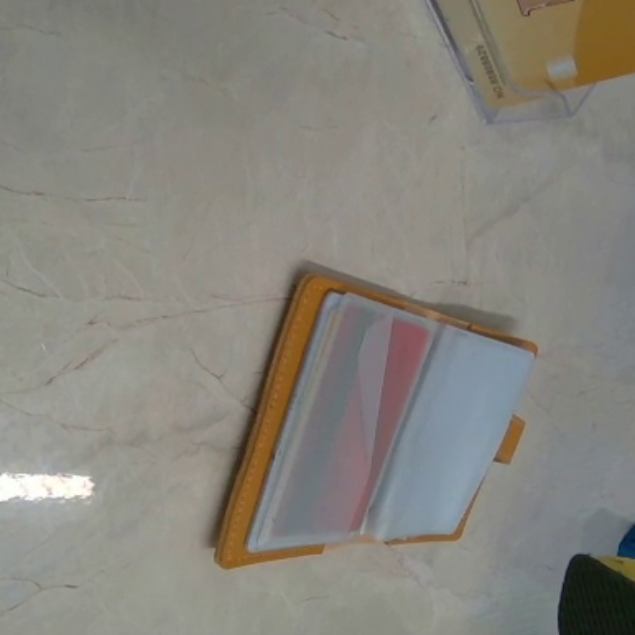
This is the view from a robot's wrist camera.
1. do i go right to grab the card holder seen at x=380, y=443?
yes
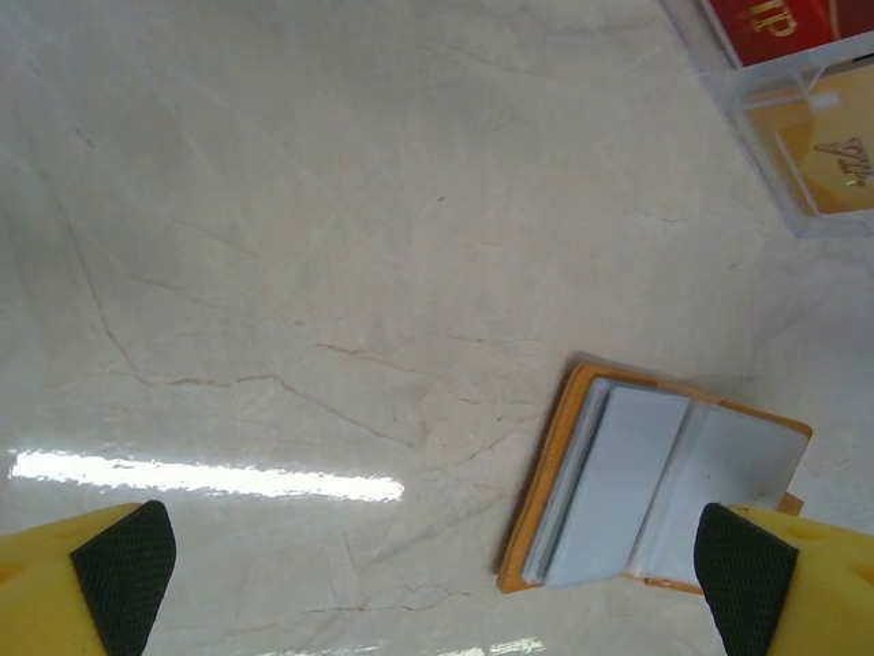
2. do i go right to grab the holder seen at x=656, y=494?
yes
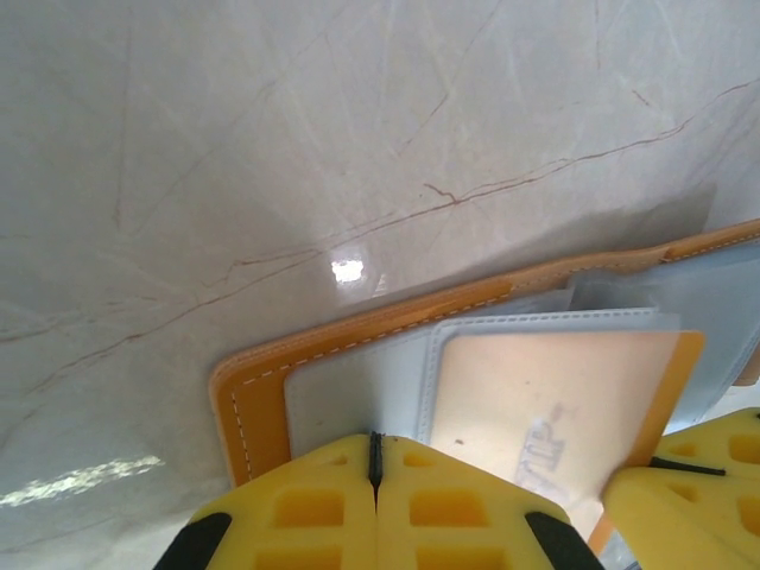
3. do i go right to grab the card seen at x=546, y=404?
yes
